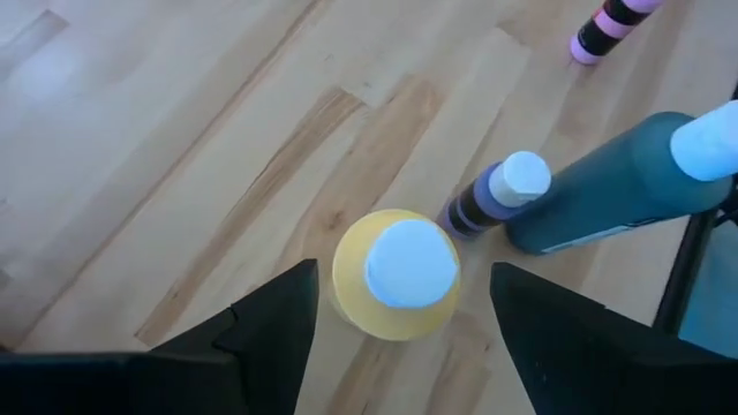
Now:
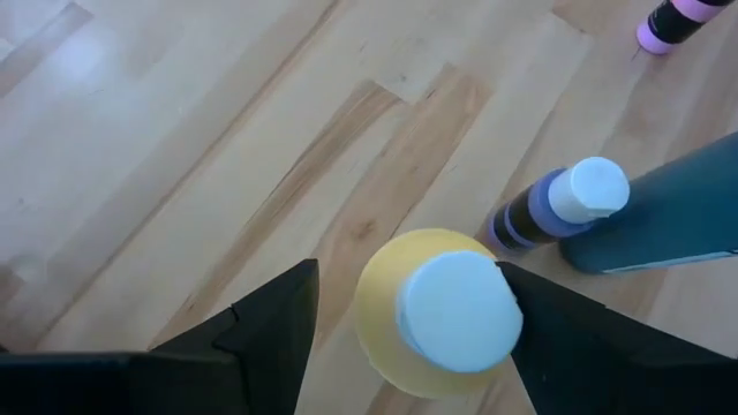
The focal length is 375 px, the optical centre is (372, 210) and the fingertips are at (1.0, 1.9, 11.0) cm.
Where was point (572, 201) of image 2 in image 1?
[506, 188]
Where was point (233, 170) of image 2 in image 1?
[209, 171]
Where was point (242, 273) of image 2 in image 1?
[222, 264]
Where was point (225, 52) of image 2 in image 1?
[201, 60]
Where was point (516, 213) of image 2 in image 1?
[465, 202]
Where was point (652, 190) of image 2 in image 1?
[569, 178]
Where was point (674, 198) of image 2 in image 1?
[585, 184]
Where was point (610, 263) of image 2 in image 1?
[545, 242]
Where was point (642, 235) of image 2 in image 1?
[566, 217]
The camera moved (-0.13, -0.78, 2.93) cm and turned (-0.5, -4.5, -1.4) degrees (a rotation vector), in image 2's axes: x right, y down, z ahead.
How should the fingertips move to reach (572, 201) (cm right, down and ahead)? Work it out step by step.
Same point in image 1: (506, 188)
Lens distortion: small
With the camera's turn undone = (506, 188) rotated by (0.5, 4.5, 1.4) degrees = (541, 188)
Shift in x = 541 - 572 = -31 px
Pixels from centre = 541 - 372 = 169 px
Depth = (focal length × move right - pixels from centre × move ahead) / shift = (375 × (-0.13) - 169 × 2.93) / (-31) = (-48.75 - 495.17) / (-31) = -543.92 / (-31) = 17.5 cm
Right of the camera = (x - centre x) × depth / focal length = (572 - 372) × 17.5 / 375 = 9.3 cm
Down from the camera = (y - centre y) × depth / focal length = (201 - 210) × 17.5 / 375 = -0.4 cm
Offset = (right, down, depth) - fingertips = (9.3, -0.4, 17.5) - (1.0, 1.9, 11.0) = (8.3, -2.3, 6.5) cm
Between the fingers? no
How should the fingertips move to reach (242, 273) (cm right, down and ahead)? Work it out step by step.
Same point in image 1: (222, 264)
Lens distortion: small
With the camera's turn undone = (222, 264) rotated by (0.5, 4.5, 1.4) degrees = (254, 256)
Shift in y = 256 - 273 = -17 px
Pixels from centre = 256 - 210 = 46 px
Depth = (focal length × move down - pixels from centre × move ahead) / shift = (375 × (-0.78) - 46 × 2.93) / (-17) = (-292.5 - 134.78) / (-17) = -427.28 / (-17) = 25.1 cm
Right of the camera = (x - centre x) × depth / focal length = (242 - 372) × 25.1 / 375 = -8.7 cm
Down from the camera = (y - centre y) × depth / focal length = (273 - 210) × 25.1 / 375 = 4.2 cm
Offset = (right, down, depth) - fingertips = (-8.7, 4.2, 25.1) - (1.0, 1.9, 11.0) = (-9.7, 2.3, 14.1) cm
Between the fingers? no
